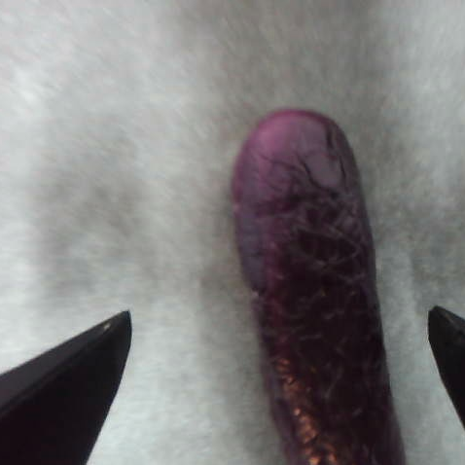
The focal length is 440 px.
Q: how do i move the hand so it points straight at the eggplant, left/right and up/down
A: I'd say 0.009 metres to the right and 0.012 metres up.
